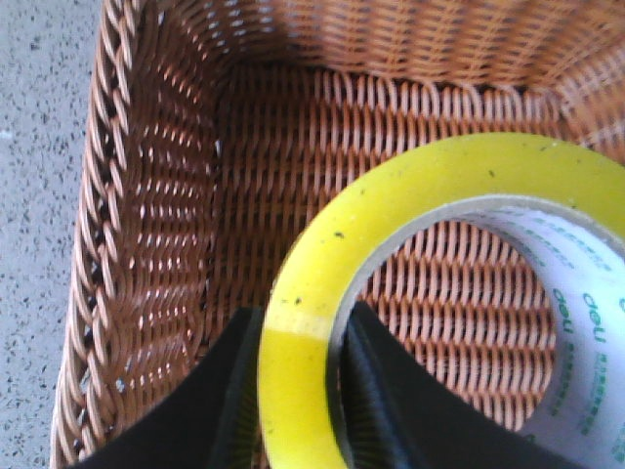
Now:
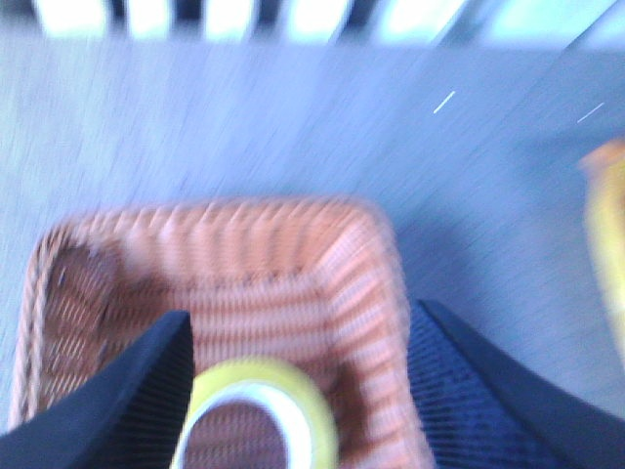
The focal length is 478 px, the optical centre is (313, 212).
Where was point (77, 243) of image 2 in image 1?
out of view
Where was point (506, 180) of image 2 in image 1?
out of view
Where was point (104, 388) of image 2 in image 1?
on the gripper
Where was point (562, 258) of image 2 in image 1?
out of view
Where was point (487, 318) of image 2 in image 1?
out of view
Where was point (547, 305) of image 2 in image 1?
out of view
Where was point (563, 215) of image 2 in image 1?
out of view
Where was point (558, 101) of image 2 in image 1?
out of view
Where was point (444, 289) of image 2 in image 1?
out of view
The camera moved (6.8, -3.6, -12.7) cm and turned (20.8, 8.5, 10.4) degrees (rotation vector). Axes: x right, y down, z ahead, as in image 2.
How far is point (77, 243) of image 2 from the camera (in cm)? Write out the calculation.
Same point in image 1: out of view, so can't triangulate
Depth by eye ≈ 32.3 cm
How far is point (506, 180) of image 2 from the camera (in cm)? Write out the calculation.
Same point in image 1: out of view, so can't triangulate
Depth by eye ≈ 50.2 cm
